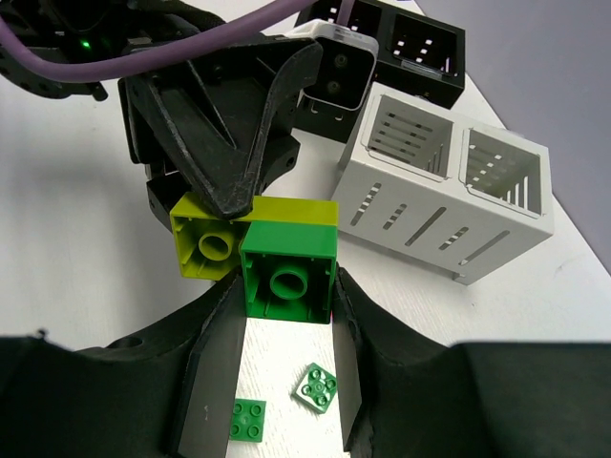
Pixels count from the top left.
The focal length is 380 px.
- Compare the depth of the surface at [251, 173] and the surface at [71, 424]; which is closer to the camera?
- The surface at [71, 424]
- Which is the more distant of the surface at [260, 387] and the surface at [476, 264]?
- The surface at [476, 264]
- Say the depth of the surface at [429, 306].
- 41 centimeters
- Could you check if the surface at [236, 436] is closer to the camera than 20 centimeters?
- No
- please estimate depth for the surface at [485, 209]
- 32 centimeters
